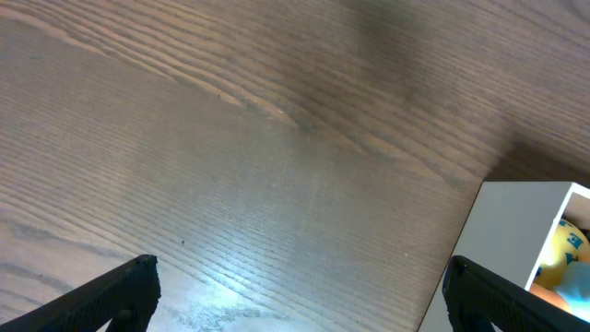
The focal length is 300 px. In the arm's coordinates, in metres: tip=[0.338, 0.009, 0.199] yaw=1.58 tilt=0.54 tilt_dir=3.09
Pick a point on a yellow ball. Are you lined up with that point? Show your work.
Yellow ball: at (570, 244)
Going straight down, the gripper lands at: (288, 216)
Offset right in the image ≈ 0.234 m
Offset up in the image ≈ -0.016 m
Image right, in the arm's axes = (cos(yaw), sin(yaw)) = (cos(1.58), sin(1.58)) = (-0.009, 1.000)
Image up, in the arm's axes = (-sin(yaw), cos(yaw)) = (-1.000, -0.009)
Move = offset right × image right + offset up × image up = 0.234 × (-0.009, 1.000) + (-0.016) × (-1.000, -0.009) = (0.014, 0.234) m
Target = tip + move = (0.338, 0.009) + (0.014, 0.234) = (0.352, 0.243) m
Length of the move = √(0.014² + 0.234²) = 0.234 m
Lined up (within 0.02 m)? 0.234 ≥ 0.02, so no
